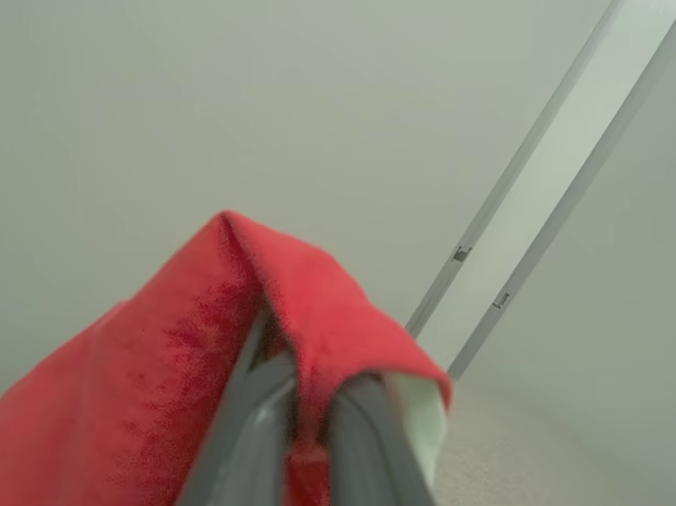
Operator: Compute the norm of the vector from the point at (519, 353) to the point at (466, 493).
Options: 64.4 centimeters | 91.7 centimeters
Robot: 64.4 centimeters
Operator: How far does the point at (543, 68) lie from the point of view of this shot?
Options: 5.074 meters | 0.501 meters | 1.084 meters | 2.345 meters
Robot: 1.084 meters
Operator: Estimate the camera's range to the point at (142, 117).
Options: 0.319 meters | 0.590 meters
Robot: 0.590 meters
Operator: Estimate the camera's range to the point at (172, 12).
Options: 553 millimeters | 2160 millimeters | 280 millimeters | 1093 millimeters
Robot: 553 millimeters
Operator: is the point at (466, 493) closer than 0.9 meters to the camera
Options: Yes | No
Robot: Yes
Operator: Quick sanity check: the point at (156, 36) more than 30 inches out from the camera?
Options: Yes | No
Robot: No
